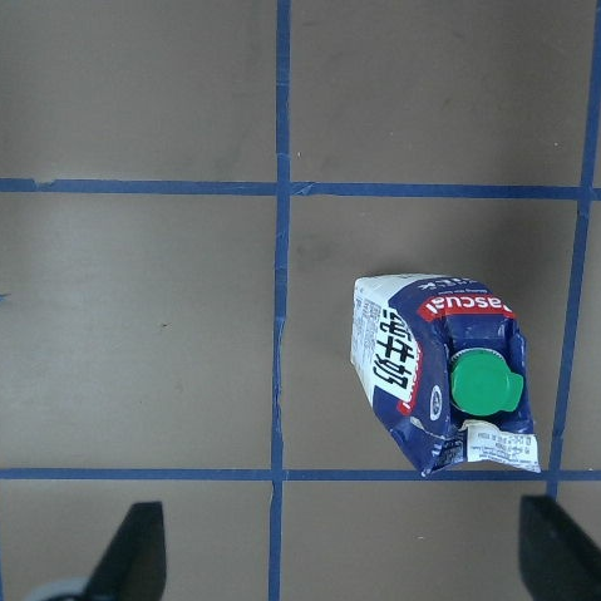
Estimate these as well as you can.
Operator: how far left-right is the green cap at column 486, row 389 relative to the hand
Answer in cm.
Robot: 8.0 centimeters right.
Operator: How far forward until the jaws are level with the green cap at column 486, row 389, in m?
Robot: 0.124 meters more.
